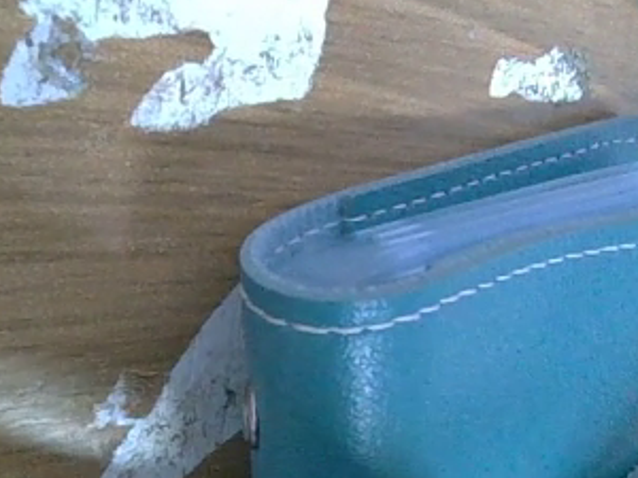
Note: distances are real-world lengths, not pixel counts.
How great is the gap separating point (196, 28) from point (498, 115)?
0.144 feet

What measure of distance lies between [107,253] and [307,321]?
0.020 metres

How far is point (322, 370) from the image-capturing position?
2.71 inches

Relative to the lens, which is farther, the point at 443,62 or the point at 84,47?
the point at 443,62

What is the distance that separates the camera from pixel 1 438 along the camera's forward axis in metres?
0.072

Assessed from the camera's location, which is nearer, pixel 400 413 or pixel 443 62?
pixel 400 413

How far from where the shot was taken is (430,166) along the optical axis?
0.094 metres

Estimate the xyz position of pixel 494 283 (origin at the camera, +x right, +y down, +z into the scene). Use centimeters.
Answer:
(1.7, 0.4, 7.9)

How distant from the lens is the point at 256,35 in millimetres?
79

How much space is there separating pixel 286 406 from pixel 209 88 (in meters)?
0.030

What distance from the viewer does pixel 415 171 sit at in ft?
0.304

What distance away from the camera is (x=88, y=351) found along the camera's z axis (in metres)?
0.075

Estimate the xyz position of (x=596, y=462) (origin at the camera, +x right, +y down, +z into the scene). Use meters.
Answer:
(0.035, 0.028, 0.103)

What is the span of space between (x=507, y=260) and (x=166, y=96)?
0.035m

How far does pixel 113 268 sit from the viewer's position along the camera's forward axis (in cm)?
7.5

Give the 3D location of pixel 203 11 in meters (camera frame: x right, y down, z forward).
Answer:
(-0.010, -0.020, 0.074)

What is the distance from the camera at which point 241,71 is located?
78 mm

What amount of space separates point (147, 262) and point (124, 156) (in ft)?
0.034

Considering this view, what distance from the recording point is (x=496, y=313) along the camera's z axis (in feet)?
0.264

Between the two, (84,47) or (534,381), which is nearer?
(84,47)
